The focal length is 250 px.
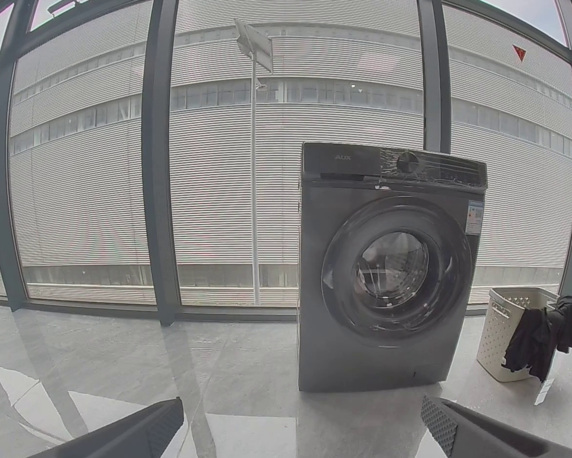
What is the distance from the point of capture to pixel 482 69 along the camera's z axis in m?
1.206

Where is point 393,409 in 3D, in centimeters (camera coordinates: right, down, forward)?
(37.1, 60.7, 68.5)

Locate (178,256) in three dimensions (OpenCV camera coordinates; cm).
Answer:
(-62.9, 15.0, 142.2)

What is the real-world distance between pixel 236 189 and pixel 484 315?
1741 mm

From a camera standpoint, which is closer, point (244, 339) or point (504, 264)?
point (244, 339)

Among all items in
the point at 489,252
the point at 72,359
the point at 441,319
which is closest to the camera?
the point at 441,319

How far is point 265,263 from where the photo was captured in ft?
4.643

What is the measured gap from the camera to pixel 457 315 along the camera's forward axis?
0.734 metres

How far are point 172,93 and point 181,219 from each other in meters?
0.719

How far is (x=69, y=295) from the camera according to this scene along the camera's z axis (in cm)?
146.4

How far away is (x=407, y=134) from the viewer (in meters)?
1.301

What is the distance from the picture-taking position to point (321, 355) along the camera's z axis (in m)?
0.759

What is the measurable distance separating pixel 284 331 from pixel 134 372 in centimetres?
75.8

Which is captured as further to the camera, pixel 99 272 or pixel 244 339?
pixel 99 272

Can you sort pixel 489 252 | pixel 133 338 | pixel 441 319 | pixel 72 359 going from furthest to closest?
1. pixel 489 252
2. pixel 133 338
3. pixel 72 359
4. pixel 441 319

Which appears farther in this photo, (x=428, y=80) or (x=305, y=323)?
(x=428, y=80)

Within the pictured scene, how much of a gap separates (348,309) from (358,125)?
1005 mm

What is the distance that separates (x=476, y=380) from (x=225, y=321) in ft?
4.284

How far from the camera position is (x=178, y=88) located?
1.306 m

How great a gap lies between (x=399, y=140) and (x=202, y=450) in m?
1.613

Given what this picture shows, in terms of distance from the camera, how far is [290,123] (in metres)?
1.317

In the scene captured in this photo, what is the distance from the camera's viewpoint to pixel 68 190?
1.374 metres

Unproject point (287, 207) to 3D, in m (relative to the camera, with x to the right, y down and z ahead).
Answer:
(0.009, -0.114, 1.373)
